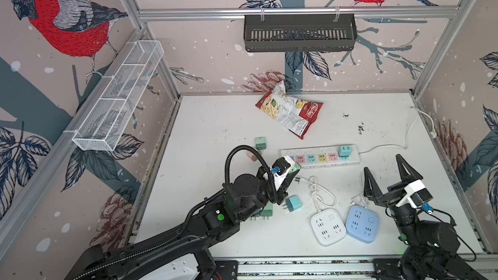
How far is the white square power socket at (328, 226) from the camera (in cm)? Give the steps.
Real size ≈ 10.8 cm
Edges: (313, 234), (343, 218)
Size in pixels = √((343 - 313)² + (234 - 218)²) = 34 px
Focal length ≈ 250 px
Depth = focal length × real size / size in pixels = 250 × 10.8 / 34 = 79.4 cm
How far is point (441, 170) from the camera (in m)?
0.97
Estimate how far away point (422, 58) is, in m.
1.12
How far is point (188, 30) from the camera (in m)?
1.02
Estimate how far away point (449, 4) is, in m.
0.94
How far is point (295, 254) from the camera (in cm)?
79.3
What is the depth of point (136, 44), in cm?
90.7
